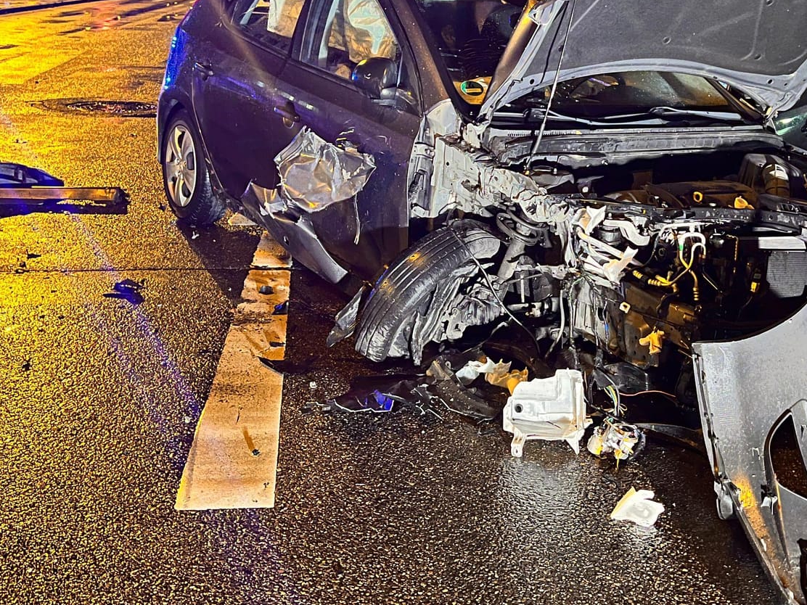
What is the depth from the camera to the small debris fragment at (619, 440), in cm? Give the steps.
Edges: (592, 429), (644, 447)
Physical size across the line of sight ≈ 19.9 cm
Apparent size = √((644 − 592)² + (447 − 429)²) = 55 px
Focal length ≈ 1010 px
Depth = focal length × physical size / apparent size = 1010 × 19.9 / 55 = 365.4 cm
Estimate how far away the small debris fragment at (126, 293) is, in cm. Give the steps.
Edges: (105, 293), (142, 302)
Physical size across the line of sight ≈ 20.4 cm
Apparent size = √((142 − 105)² + (302 − 293)²) = 38 px
Depth = focal length × physical size / apparent size = 1010 × 20.4 / 38 = 542.2 cm
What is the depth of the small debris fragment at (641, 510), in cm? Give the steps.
Edges: (612, 510), (664, 510)
Physical size across the line of sight ≈ 17.2 cm
Apparent size = 664 − 612 = 52 px
Depth = focal length × physical size / apparent size = 1010 × 17.2 / 52 = 334.1 cm
